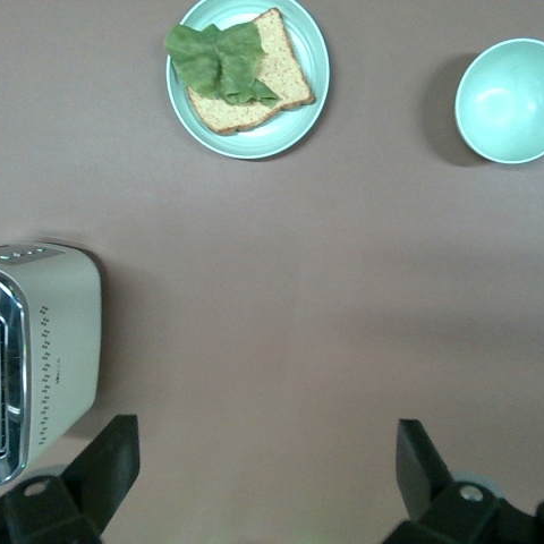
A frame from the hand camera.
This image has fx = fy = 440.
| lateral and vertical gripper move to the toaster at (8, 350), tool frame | 11.4 in left, 1.6 in down |
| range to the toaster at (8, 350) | 17.9 in |
